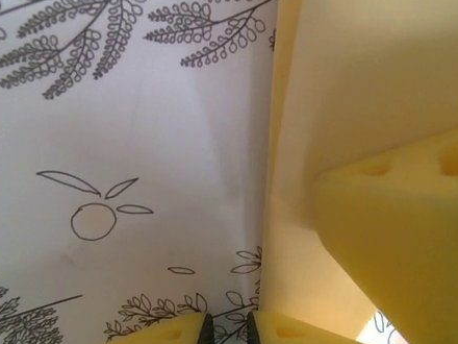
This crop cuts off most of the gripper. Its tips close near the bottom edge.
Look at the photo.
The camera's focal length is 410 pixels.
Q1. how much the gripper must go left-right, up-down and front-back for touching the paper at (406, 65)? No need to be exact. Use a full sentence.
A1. Seen from the gripper's frame, the fingertips reach the paper at (406, 65) by moving 3 cm to the right, 6 cm up and 1 cm forward.

